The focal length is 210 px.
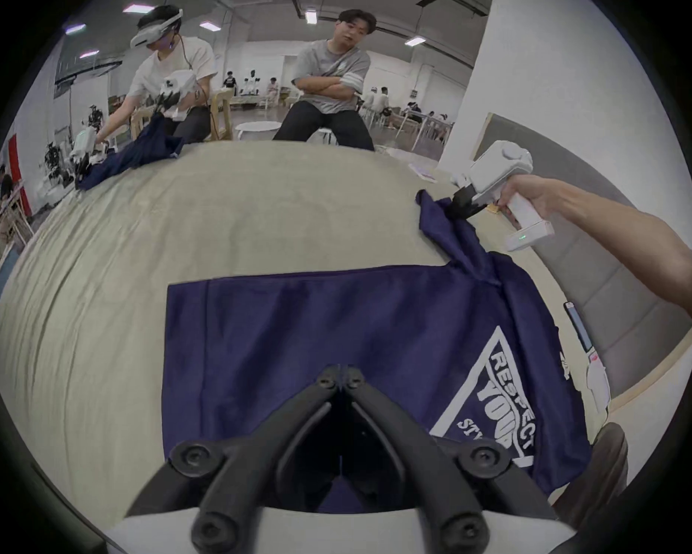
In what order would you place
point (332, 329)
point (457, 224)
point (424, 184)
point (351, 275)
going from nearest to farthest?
point (332, 329), point (351, 275), point (457, 224), point (424, 184)

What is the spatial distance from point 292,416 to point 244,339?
0.135 metres

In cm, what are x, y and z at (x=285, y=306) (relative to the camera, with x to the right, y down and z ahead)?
(-6.2, 3.0, 21.2)

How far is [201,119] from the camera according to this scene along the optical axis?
67.6cm

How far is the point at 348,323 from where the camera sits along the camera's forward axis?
0.221 meters

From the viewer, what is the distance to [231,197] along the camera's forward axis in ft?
1.170

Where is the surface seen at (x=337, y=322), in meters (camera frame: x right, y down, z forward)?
(-0.009, 0.047, 0.218)

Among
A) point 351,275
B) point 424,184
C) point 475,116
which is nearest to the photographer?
point 351,275

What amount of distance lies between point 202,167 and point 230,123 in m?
0.825

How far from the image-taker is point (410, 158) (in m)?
2.796

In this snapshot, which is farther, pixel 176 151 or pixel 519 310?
pixel 176 151

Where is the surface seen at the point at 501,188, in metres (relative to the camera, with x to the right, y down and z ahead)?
(0.267, -0.153, 0.281)

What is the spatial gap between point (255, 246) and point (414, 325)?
0.776 ft

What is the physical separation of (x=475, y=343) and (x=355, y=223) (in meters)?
0.272

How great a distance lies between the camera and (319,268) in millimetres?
279

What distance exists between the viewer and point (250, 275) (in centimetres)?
24.9

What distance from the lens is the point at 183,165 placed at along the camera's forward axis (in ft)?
1.469

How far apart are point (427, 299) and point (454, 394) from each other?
124 mm

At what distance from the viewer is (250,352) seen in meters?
0.174

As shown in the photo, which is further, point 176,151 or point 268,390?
point 176,151

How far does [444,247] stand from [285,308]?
0.994 ft

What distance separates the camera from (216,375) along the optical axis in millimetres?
152

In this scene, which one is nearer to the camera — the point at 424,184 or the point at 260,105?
the point at 424,184
